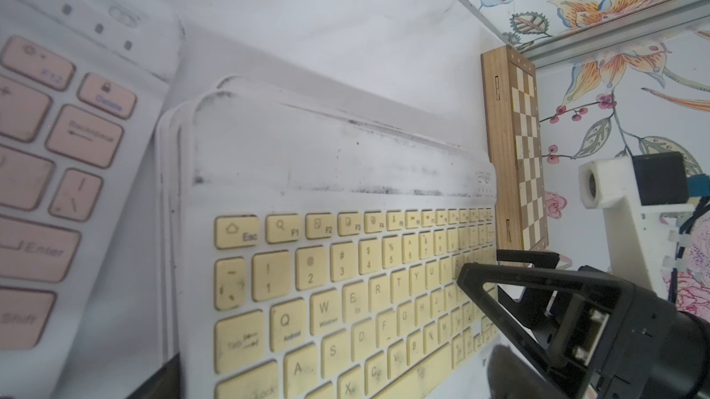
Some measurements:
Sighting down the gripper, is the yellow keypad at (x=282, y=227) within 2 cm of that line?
no
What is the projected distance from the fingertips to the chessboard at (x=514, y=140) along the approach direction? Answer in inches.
Around 10.3 in to go.
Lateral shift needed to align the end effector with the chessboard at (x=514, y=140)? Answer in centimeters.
Looks like 19.0 cm to the right.
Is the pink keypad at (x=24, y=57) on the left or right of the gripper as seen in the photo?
Should be left.
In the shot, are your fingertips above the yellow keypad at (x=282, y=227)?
No.
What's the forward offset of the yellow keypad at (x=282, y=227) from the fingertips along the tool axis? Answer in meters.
0.023 m.
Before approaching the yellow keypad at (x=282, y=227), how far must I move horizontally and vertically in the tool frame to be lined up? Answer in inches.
Shift 0.9 in to the left and 1.4 in up.
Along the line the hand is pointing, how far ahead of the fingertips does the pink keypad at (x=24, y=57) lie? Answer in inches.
Roughly 1.1 in ahead of the tips.
